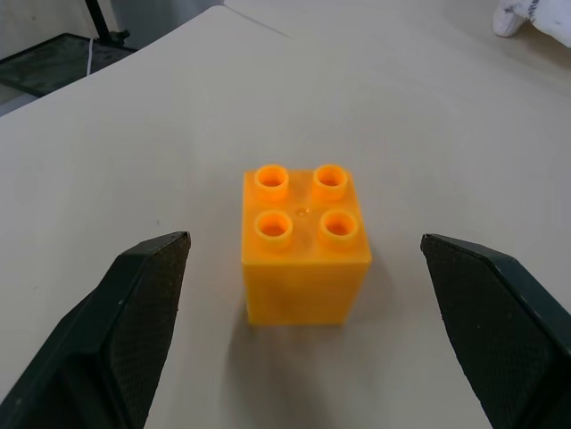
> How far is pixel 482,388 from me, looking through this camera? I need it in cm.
7.2 cm.
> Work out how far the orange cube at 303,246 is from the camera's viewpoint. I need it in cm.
9.3 cm.
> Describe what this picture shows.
An orange toy building block sits on a pale tabletop between two dark gripper fingers, with a white object partly visible at the top right.
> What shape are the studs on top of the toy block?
Round, like short hollow cylinders.
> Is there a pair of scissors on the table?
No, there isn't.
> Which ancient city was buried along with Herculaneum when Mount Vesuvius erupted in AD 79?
Pompeii.
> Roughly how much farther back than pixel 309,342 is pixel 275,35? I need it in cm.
14.9 cm.
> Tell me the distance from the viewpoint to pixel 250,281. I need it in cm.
9.5 cm.
